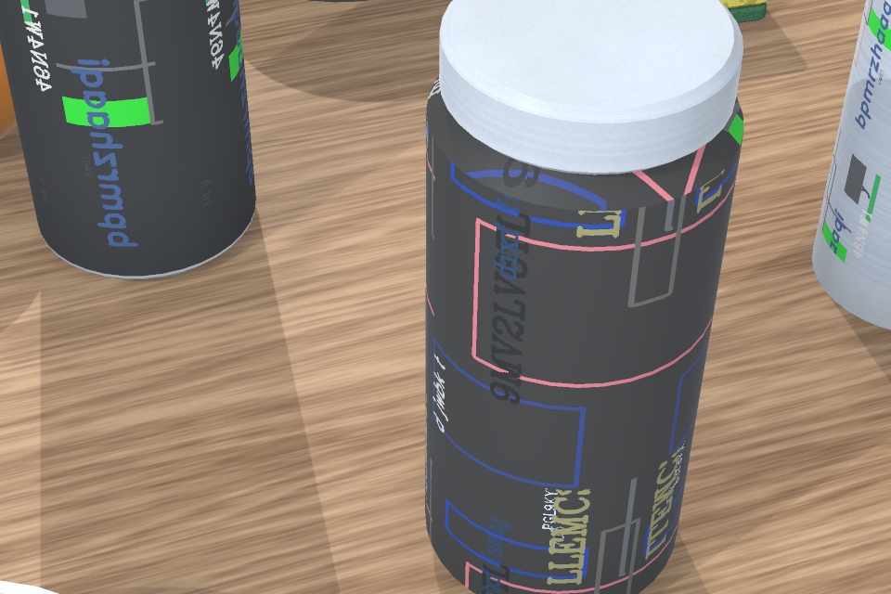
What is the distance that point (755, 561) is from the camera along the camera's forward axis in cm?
39.8

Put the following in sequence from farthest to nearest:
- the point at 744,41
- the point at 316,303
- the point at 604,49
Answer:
the point at 744,41
the point at 316,303
the point at 604,49

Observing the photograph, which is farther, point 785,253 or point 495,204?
point 785,253

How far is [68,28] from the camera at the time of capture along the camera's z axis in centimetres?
41.1

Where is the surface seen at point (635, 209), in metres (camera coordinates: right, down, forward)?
(0.035, -0.016, 0.296)

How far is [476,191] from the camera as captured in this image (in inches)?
11.95

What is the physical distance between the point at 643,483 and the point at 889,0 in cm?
14.5

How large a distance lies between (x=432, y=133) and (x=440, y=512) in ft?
0.35

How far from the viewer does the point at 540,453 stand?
0.34 metres

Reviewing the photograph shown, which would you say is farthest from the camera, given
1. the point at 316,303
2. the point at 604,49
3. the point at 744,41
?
the point at 744,41

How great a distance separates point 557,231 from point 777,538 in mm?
142

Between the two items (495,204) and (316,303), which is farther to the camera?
(316,303)

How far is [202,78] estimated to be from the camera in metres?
0.43

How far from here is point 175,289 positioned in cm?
47.1

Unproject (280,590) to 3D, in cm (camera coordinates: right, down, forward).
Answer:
(-4.0, 7.1, 39.0)

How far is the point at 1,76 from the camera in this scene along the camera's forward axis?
0.48m

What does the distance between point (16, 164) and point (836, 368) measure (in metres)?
0.26

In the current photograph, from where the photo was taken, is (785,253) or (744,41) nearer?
(785,253)

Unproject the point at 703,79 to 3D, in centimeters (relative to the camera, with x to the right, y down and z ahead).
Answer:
(4.7, -4.0, 29.2)

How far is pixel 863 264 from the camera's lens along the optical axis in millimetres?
453

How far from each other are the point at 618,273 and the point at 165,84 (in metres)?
0.17

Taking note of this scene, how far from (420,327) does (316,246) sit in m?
0.05

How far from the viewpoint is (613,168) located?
0.959 ft
